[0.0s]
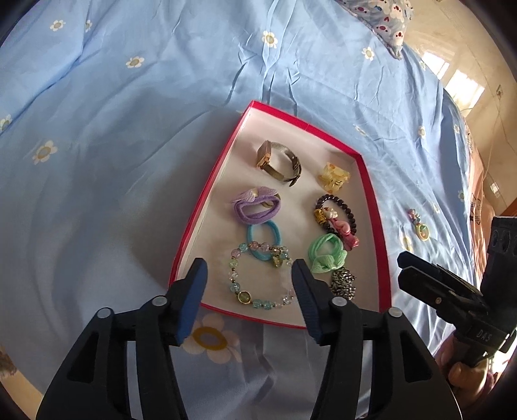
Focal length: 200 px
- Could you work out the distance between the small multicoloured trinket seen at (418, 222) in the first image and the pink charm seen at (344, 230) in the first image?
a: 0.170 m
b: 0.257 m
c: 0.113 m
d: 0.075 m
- b
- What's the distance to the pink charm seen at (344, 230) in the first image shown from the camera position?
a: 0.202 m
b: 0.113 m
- a
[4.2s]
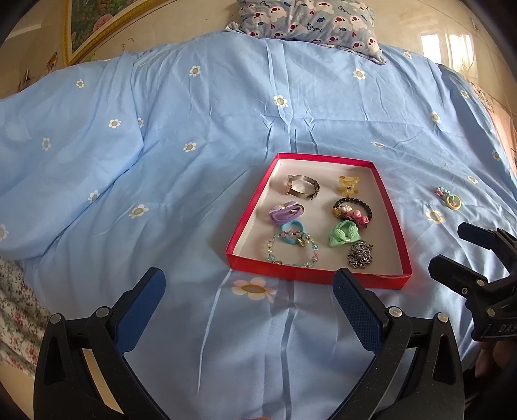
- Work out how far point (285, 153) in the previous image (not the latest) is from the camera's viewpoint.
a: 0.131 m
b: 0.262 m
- b
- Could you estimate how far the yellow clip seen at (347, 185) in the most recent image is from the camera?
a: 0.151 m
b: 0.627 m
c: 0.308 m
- c
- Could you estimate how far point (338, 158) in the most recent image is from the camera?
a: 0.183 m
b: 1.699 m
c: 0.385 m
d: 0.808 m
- c
